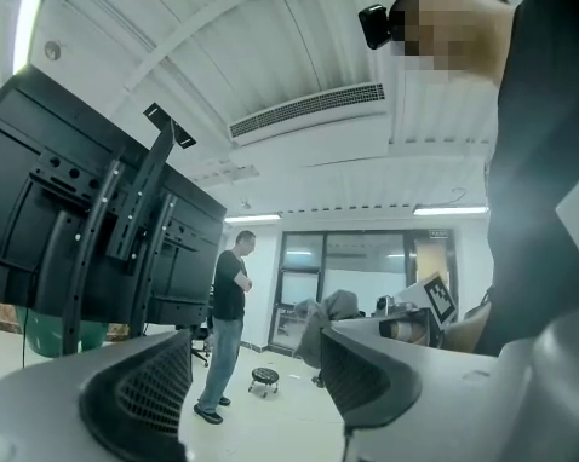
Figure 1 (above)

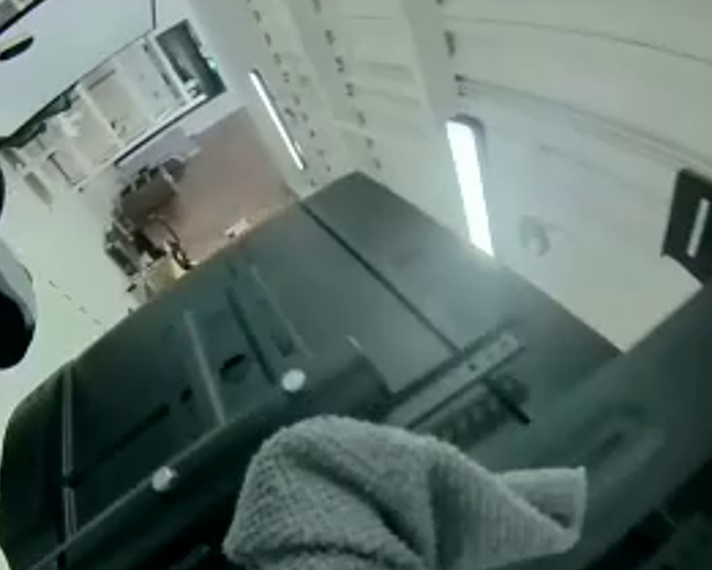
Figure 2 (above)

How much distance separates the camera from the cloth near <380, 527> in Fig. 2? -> about 8.2 centimeters
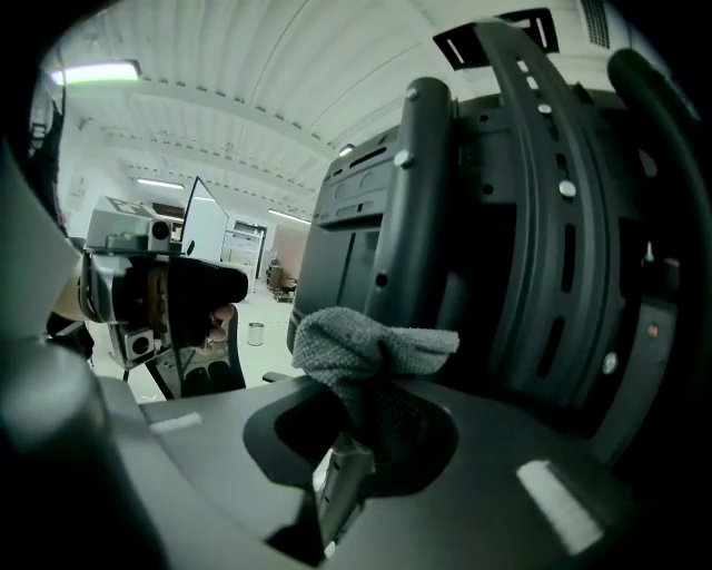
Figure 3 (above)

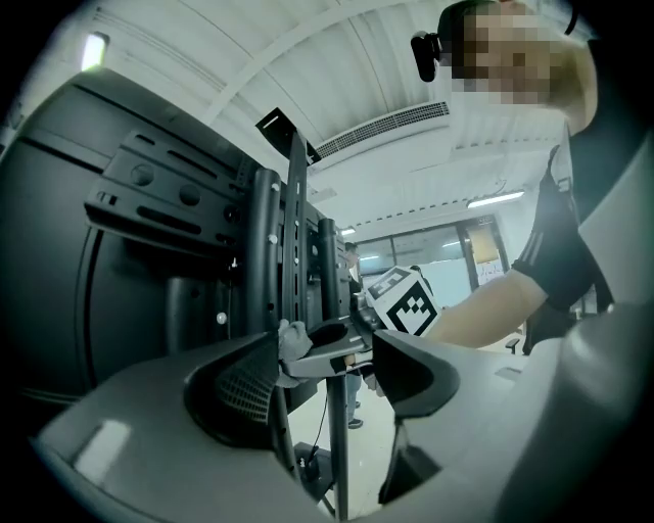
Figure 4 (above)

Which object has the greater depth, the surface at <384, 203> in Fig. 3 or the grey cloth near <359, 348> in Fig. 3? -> the surface at <384, 203> in Fig. 3
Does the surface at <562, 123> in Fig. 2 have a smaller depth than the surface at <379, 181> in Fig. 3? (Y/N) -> N
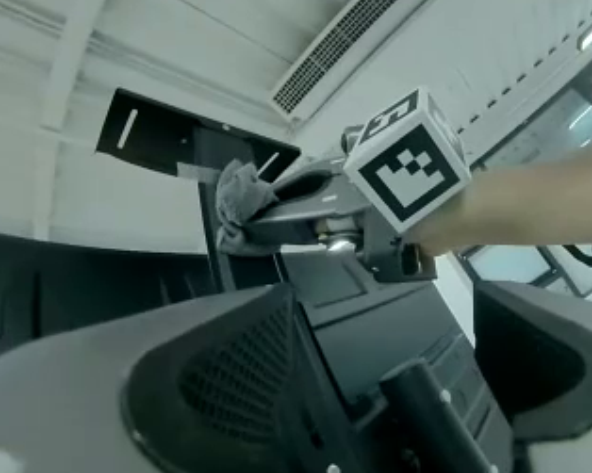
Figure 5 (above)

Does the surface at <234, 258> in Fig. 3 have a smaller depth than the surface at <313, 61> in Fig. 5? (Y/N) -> N
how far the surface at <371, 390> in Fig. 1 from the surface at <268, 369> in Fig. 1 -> about 256.6 centimeters
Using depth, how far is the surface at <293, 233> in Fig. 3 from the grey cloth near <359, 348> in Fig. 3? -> about 595.4 centimeters
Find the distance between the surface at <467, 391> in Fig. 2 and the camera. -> about 30.2 centimeters
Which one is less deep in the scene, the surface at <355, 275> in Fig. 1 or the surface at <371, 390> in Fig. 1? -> the surface at <371, 390> in Fig. 1
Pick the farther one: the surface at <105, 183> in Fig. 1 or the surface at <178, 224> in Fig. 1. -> the surface at <178, 224> in Fig. 1
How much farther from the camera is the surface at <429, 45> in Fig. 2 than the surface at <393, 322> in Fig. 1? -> 190.6 centimeters
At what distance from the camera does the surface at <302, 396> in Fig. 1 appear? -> about 178.9 centimeters
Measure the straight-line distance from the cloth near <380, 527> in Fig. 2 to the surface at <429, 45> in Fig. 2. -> about 243.5 centimeters
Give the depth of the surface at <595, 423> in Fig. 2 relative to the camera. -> about 18.4 centimeters
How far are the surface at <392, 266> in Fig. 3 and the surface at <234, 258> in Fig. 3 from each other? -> about 488.9 centimeters
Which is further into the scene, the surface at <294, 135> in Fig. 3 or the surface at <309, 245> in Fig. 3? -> the surface at <294, 135> in Fig. 3
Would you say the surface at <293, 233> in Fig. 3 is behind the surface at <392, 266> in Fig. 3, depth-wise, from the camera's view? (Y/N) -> Y
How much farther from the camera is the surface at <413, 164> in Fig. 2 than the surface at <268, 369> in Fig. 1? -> 131.7 centimeters
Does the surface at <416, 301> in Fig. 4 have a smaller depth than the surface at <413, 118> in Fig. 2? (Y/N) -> Y
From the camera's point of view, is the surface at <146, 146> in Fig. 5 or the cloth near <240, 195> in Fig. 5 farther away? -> the surface at <146, 146> in Fig. 5
